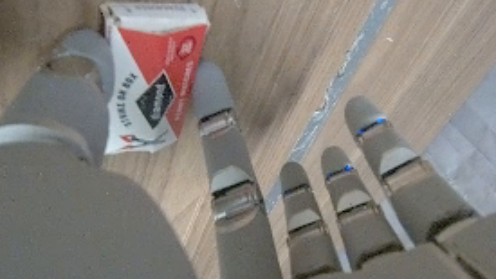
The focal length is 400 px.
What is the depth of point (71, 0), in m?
0.122
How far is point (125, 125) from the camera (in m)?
0.141
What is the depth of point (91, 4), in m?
0.126
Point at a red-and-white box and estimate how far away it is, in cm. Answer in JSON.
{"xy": [156, 31], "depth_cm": 12.5}
